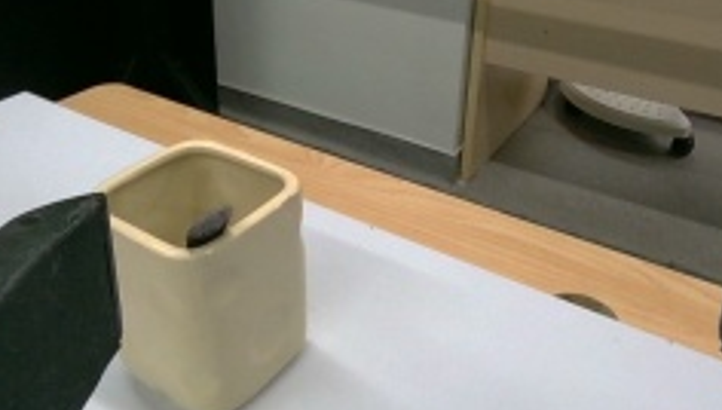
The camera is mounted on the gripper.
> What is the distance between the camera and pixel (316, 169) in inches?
22in.
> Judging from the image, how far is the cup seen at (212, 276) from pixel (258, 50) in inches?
64in.
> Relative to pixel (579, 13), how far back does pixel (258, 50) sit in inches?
18in.
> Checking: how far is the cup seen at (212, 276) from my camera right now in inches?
11in.
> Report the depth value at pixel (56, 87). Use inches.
56in.
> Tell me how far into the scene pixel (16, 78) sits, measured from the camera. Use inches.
53in.
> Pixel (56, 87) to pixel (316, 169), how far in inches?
43in.
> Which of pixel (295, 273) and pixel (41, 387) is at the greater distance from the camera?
Pixel (295, 273).
